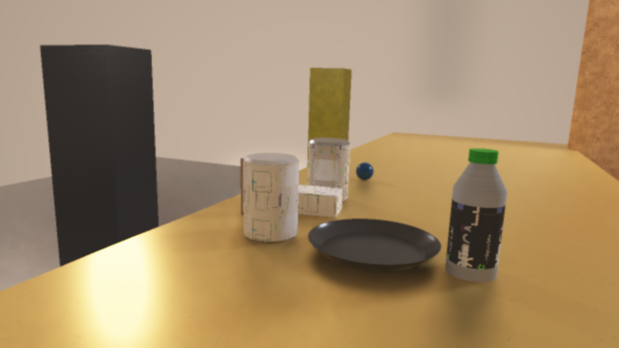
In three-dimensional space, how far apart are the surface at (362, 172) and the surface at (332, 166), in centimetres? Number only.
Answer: 22.0
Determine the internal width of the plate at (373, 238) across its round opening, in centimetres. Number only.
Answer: 16.3
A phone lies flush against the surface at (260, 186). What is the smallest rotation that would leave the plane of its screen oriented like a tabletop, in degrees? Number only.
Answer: 90
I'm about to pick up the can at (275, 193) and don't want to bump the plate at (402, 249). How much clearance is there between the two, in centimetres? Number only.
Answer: 2.4
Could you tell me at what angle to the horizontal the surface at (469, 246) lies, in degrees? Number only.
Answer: 90
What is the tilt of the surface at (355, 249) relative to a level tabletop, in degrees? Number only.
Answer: 0
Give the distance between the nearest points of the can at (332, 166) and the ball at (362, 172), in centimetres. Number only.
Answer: 14.6
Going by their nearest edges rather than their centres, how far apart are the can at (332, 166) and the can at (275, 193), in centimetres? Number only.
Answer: 14.3
